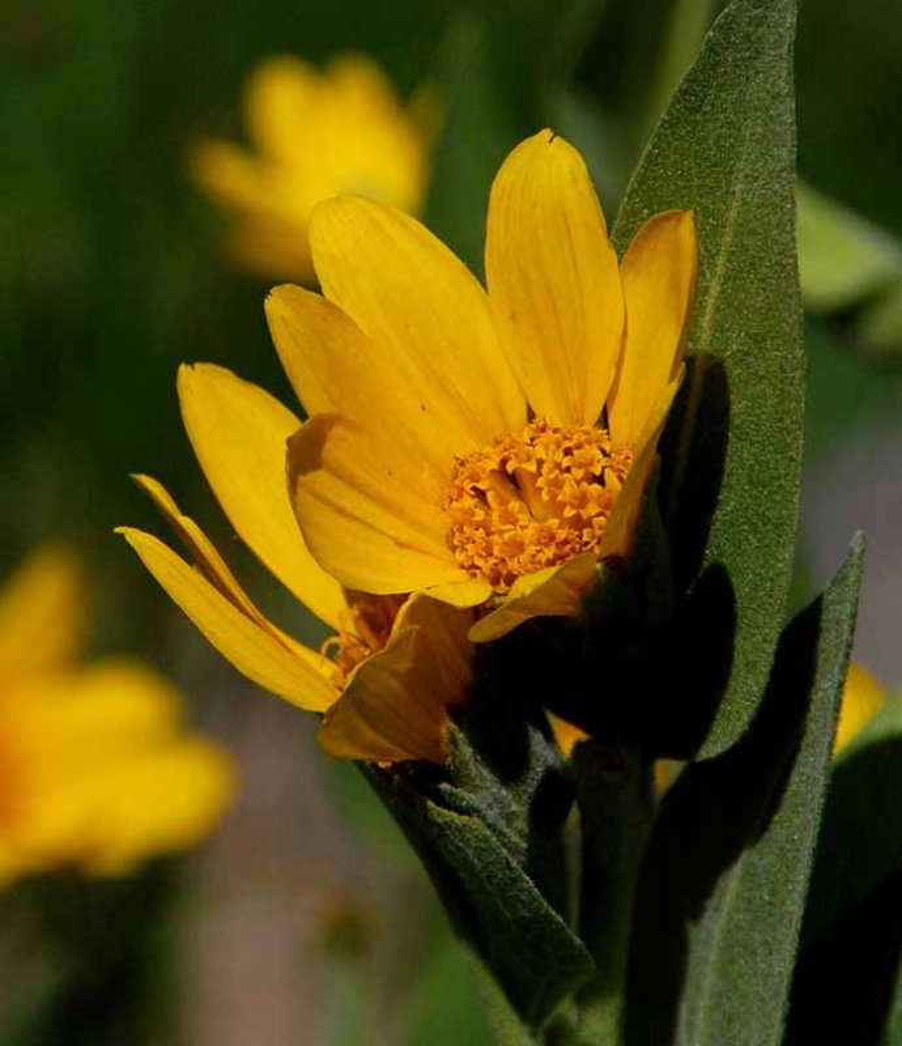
Prompt: depth from camera for the green leaf at <498, 864>
Response: 0.180 meters

Prompt: How far is the yellow petal at <553, 280> from me, looking through this camera?
Response: 0.188 meters

Prompt: Quick check: width of the yellow flower at <483, 390>?
Response: 0.034 meters

Prompt: Can I get the width of the yellow petal at <553, 280>?
Response: 0.009 meters

